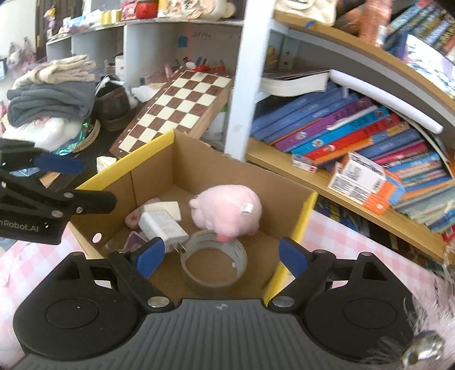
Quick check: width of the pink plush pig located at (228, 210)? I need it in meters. roughly 0.099 m
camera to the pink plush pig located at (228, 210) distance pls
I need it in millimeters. roughly 256 mm
